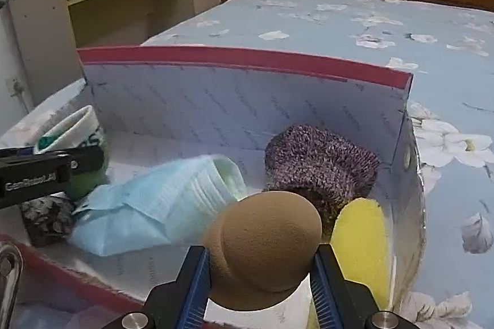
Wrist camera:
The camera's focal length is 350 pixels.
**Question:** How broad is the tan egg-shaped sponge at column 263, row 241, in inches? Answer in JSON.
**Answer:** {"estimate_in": 1.5}

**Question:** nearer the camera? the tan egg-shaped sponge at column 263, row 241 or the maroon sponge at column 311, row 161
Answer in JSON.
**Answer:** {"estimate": "tan egg-shaped sponge"}

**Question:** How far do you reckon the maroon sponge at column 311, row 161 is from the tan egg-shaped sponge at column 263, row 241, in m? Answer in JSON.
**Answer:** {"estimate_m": 0.110}

